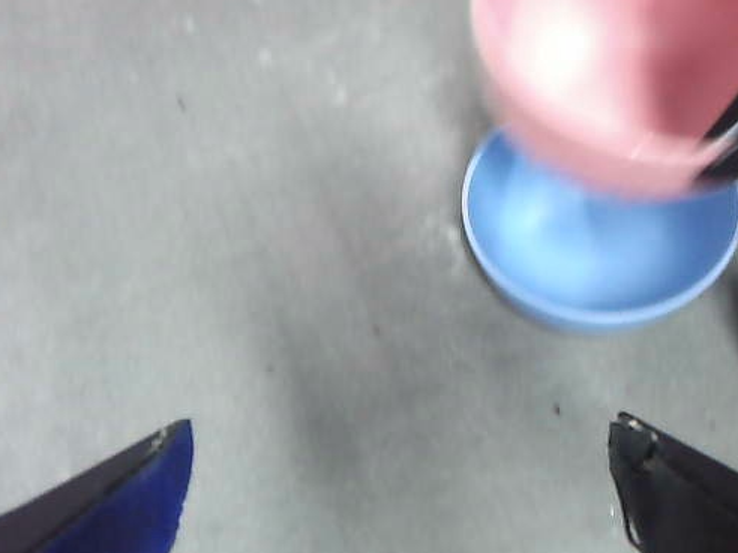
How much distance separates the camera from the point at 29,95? 61.7 centimeters
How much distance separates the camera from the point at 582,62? 29.7 centimeters
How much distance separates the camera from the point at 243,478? 41.6 centimeters
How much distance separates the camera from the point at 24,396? 47.2 centimeters
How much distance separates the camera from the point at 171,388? 45.4 centimeters
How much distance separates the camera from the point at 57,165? 57.0 centimeters
